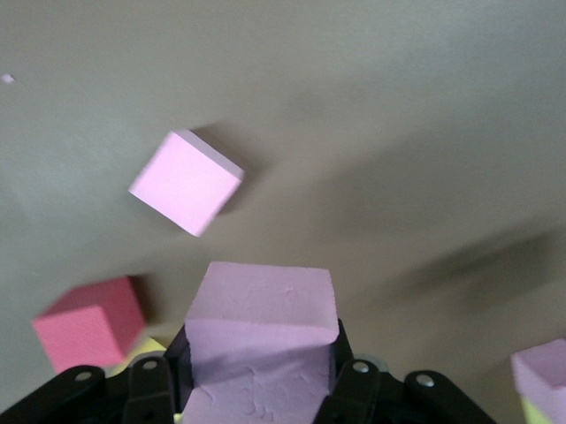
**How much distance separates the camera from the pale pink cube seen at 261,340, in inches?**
5.2 inches.

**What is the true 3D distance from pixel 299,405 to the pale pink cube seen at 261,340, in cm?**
3.4 centimetres.

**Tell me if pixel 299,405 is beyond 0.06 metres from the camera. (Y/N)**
Y.

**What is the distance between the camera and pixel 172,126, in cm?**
31.1 centimetres.

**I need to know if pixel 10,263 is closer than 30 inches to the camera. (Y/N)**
Y.

